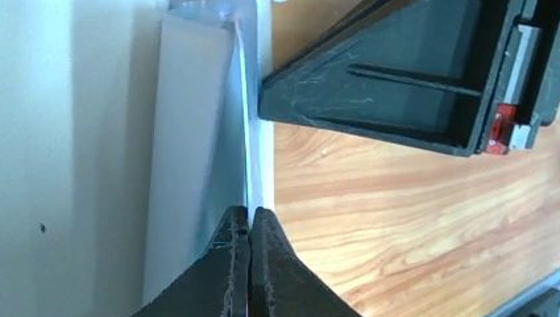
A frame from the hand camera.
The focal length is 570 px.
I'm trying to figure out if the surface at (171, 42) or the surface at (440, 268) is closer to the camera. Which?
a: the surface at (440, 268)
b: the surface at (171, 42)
b
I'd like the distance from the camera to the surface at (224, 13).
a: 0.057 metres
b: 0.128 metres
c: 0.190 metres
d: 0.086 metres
c
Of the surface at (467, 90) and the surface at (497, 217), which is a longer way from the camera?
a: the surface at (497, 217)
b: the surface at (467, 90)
a
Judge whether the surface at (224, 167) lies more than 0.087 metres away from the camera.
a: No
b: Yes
b
